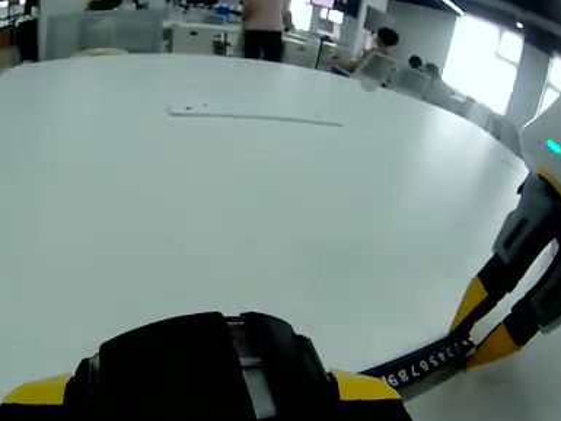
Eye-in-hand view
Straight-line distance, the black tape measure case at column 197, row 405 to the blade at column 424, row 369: 16.4 cm.
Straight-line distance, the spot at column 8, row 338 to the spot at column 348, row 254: 25.0 cm.
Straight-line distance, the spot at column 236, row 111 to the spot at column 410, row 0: 686.7 cm.
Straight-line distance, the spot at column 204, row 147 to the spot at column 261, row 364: 30.6 cm.
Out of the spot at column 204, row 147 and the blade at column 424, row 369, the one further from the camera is the spot at column 204, row 147.
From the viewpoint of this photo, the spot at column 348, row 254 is 25.0 cm away.
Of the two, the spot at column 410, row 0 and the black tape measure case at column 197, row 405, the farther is the spot at column 410, row 0.
